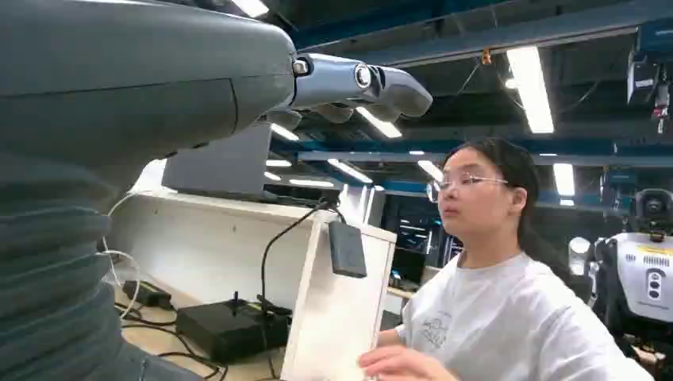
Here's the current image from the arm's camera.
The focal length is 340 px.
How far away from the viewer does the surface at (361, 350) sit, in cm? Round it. The surface at (361, 350) sits about 53 cm away.
